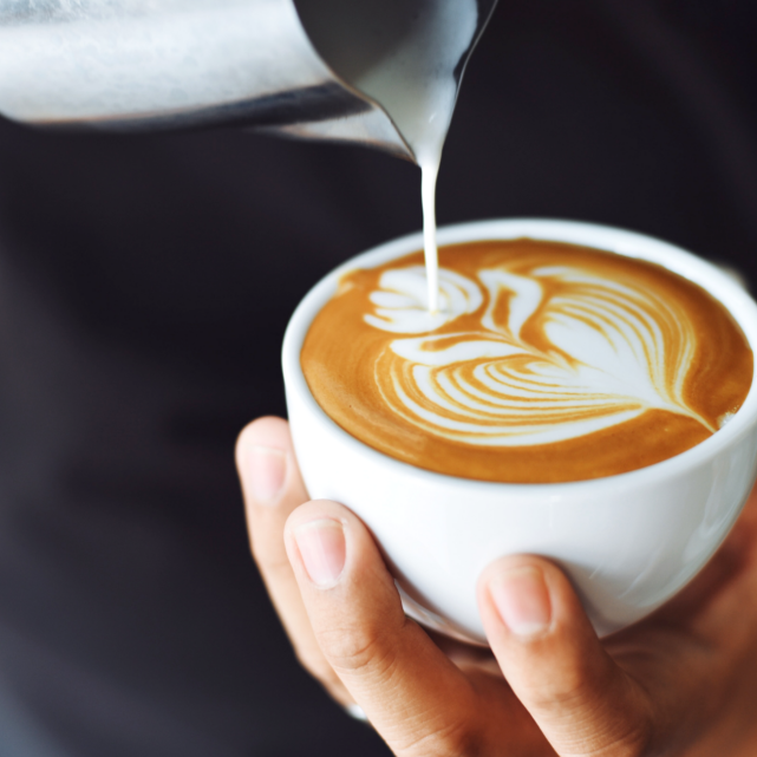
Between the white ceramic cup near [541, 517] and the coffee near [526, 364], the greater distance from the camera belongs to the coffee.
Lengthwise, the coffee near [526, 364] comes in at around 0.099 m.
